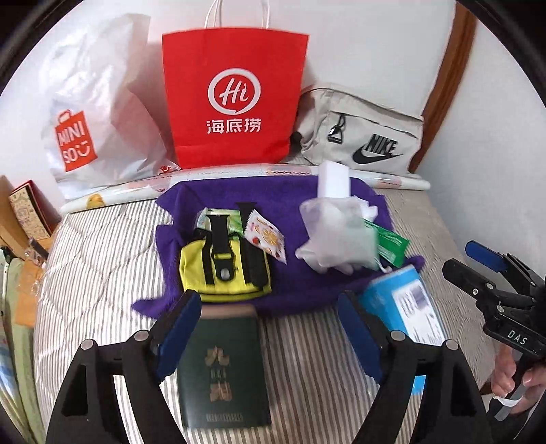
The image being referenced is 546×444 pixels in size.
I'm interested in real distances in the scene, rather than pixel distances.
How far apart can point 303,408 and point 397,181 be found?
18.93 inches

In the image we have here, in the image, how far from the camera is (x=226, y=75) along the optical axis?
0.813 feet

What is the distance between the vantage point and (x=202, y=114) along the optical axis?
297mm

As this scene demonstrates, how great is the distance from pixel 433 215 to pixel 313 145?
14.11 inches

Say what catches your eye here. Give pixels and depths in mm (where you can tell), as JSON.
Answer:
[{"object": "striped bed", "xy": [102, 259], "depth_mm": 249}, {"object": "red paper bag", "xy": [232, 99], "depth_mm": 285}, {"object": "white plastic shopping bag", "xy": [95, 112]}, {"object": "small fruit-printed packet", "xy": [266, 237], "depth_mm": 268}, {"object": "crumpled clear plastic bag", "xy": [334, 235]}, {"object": "dark green booklet", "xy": [223, 369], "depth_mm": 149}]

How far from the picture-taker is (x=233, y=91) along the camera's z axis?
27.4 centimetres

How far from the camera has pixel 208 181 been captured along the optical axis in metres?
0.315

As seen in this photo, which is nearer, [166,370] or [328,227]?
[166,370]

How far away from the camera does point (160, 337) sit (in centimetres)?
6.9

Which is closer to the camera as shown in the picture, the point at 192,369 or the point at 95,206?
the point at 192,369

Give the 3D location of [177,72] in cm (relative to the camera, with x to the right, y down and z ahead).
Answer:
(-14.1, -25.1, 22.3)

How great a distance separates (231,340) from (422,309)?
9.07 inches

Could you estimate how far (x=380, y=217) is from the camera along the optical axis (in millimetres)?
323

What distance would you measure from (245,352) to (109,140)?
0.336 metres

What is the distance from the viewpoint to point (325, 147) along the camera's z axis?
38.0 cm

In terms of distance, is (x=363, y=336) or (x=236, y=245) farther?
(x=236, y=245)

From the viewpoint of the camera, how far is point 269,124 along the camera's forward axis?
33.8 centimetres

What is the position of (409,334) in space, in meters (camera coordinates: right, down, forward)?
(0.161, 0.112, 0.183)
